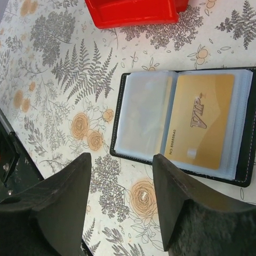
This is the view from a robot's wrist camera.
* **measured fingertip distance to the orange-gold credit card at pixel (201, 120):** 4.0 inches
